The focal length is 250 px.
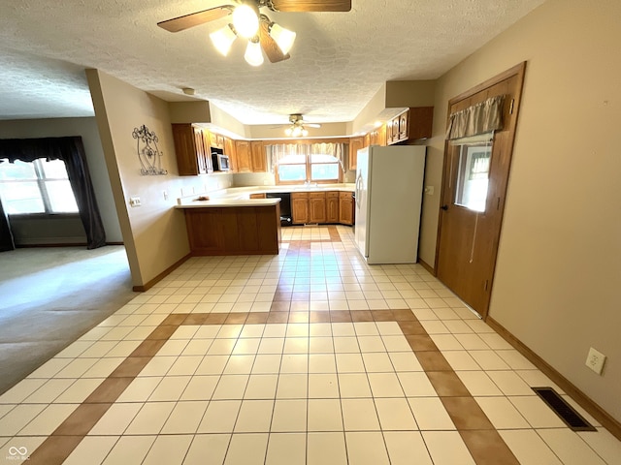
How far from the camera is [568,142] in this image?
156 cm

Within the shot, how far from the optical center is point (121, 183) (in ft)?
9.30

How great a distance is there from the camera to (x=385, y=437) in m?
1.35

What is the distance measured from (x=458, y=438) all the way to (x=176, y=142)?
465 centimetres

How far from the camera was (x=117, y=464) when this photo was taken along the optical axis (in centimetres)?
126

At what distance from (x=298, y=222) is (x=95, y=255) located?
4.11m

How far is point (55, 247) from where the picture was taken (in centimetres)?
518

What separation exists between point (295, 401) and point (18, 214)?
6924 millimetres

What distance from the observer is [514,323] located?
2002 mm

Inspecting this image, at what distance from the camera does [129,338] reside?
224cm

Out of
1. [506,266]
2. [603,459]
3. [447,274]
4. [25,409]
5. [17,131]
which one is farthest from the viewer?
[17,131]

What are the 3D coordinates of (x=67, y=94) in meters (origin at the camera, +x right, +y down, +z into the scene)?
(-3.16, -1.80, 3.27)

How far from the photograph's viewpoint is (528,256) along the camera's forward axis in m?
1.87

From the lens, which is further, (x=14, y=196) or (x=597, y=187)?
(x=14, y=196)

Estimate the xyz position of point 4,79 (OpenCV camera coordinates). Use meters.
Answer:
(-3.26, -1.63, 2.67)

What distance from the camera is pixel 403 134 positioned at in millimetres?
3469

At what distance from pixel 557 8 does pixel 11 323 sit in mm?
5228

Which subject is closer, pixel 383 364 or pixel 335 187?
pixel 383 364

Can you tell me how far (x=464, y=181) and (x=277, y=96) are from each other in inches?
109

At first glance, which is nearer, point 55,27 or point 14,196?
point 55,27

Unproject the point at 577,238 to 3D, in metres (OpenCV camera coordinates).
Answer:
(1.60, 0.04, 1.51)

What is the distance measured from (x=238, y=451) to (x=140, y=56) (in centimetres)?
313

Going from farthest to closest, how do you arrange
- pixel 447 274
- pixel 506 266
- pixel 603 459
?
pixel 447 274 > pixel 506 266 > pixel 603 459
